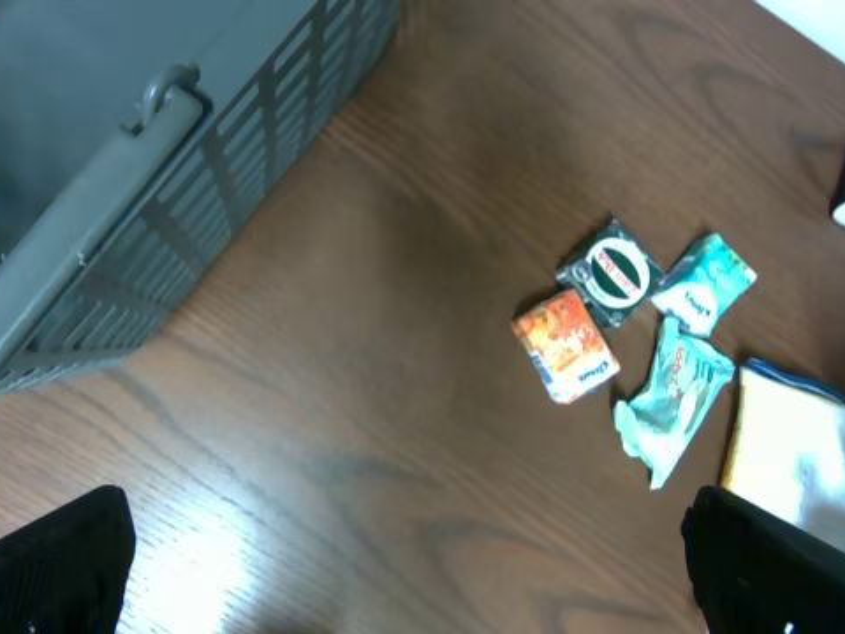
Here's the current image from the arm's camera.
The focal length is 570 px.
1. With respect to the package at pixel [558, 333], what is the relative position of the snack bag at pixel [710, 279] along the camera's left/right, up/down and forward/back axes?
Right: 5.0 inches, then up: 1.7 inches, then forward: 0.8 inches
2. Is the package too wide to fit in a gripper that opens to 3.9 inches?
No
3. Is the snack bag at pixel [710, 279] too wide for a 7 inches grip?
No
